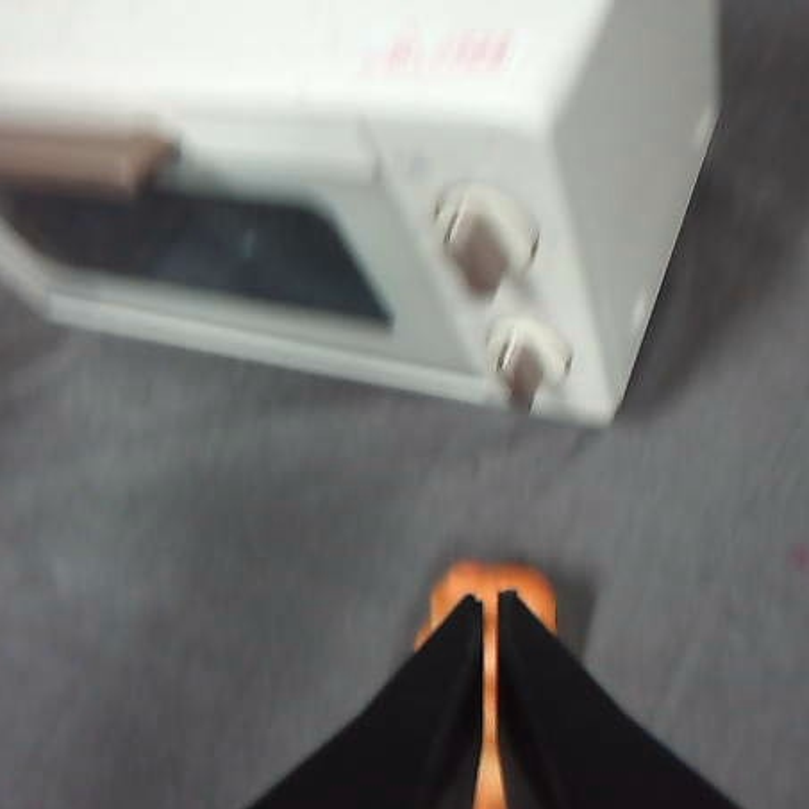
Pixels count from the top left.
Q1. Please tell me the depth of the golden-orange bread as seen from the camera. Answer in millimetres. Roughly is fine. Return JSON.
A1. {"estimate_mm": 345}

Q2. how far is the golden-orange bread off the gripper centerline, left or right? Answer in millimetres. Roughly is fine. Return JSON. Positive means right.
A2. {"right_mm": -8}

